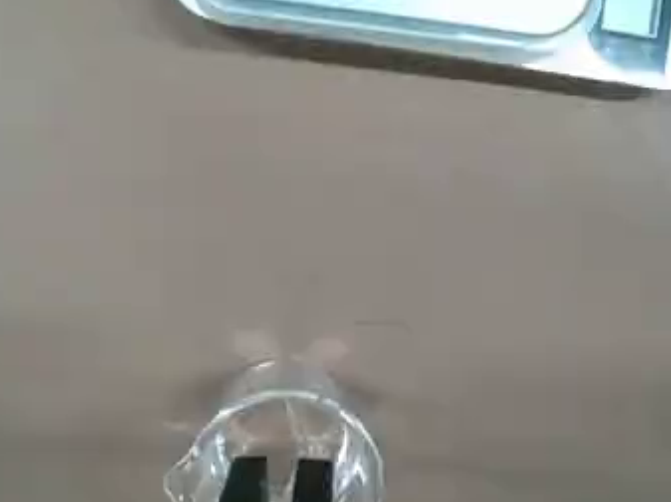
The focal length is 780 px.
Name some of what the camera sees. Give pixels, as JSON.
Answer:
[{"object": "small beaker", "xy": [275, 449]}]

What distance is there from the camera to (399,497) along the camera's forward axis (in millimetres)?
303

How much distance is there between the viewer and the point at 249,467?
0.144 metres

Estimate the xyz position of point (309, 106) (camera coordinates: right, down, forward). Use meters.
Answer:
(-0.010, -0.055, 0.295)

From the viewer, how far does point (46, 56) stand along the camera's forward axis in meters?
0.287

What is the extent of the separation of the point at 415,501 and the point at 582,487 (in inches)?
2.65

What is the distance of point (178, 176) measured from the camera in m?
0.292

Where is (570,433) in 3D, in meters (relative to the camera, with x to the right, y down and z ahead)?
(0.093, 0.072, 0.307)

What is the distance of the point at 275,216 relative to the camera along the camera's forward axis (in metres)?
0.295

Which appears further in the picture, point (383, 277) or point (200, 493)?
point (383, 277)

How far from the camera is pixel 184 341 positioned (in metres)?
0.294

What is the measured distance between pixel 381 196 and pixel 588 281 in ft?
0.291

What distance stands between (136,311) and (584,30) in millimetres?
191

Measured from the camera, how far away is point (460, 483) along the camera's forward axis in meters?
0.304

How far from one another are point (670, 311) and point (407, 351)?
0.350 ft

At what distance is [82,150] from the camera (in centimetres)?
28.9

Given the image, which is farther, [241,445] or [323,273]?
[323,273]
